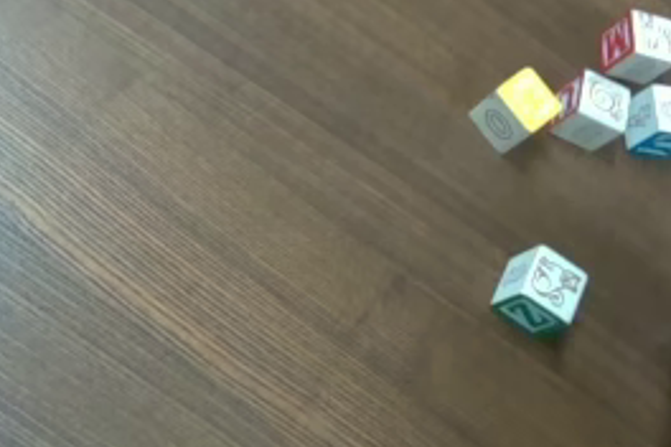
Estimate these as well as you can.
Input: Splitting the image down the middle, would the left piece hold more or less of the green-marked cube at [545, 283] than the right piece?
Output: Less
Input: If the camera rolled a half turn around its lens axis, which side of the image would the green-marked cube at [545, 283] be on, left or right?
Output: Left
